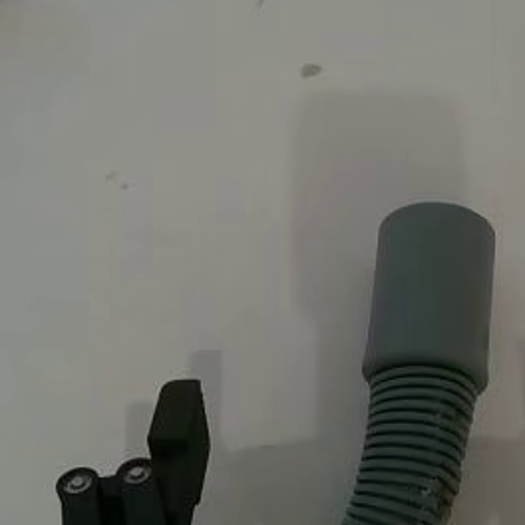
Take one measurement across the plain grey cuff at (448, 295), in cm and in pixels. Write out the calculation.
Actual span ≈ 2.4 cm
Opposite edges: (372, 287), (492, 301)
Apparent span = √((492 - 372)² + (301 - 287)²) = 121 px
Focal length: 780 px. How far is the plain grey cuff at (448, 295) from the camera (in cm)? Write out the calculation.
Depth = focal length · actual span / apparent span = 780 · 2.4 / 121 = 15.5 cm
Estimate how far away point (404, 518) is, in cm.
13.6
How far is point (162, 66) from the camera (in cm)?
20.3
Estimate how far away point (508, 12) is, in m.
0.207
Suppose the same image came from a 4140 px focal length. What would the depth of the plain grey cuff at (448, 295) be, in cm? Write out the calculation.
Depth = focal length · actual span / apparent span = 4140 · 2.4 / 121 = 82.1 cm
